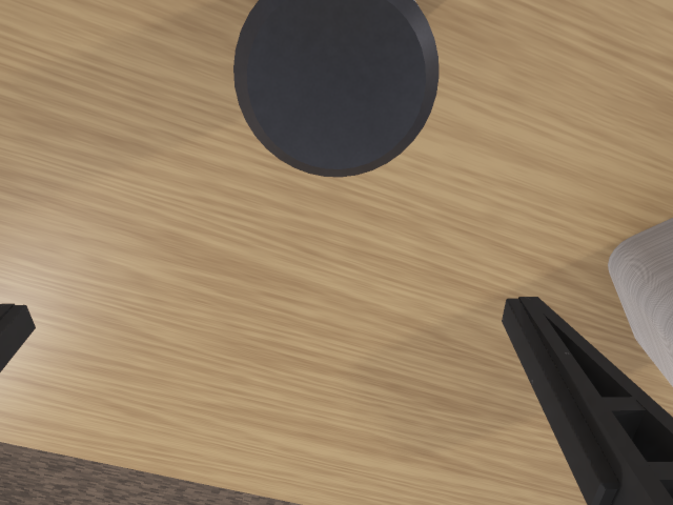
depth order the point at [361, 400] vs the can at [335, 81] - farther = the point at [361, 400]
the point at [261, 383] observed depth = 36.6 cm
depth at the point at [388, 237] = 30.1 cm
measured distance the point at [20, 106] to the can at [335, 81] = 21.7 cm
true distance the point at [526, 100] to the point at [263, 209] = 15.6 cm
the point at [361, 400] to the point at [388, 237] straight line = 14.3 cm
